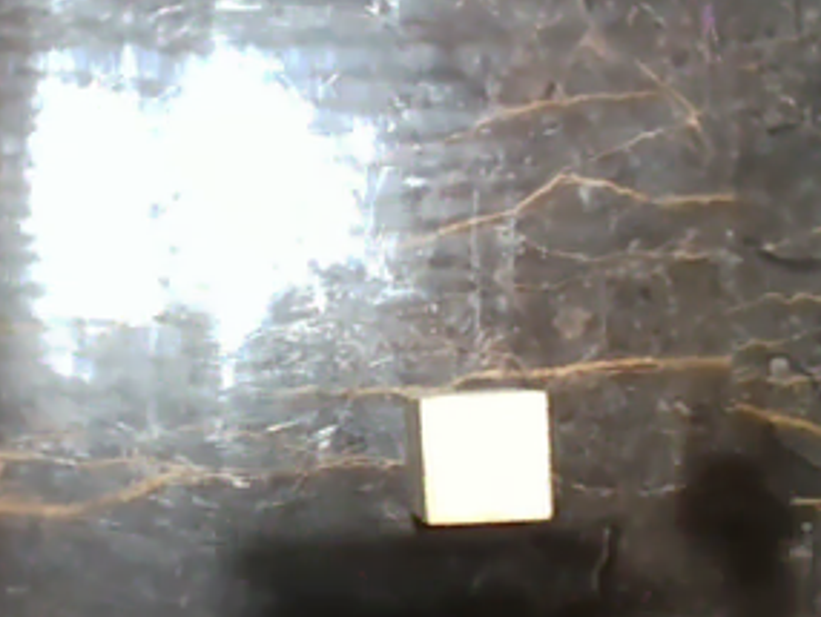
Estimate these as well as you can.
1. Exceeds 70 mm in width: the small block at (480,434)? Return a boolean.
False
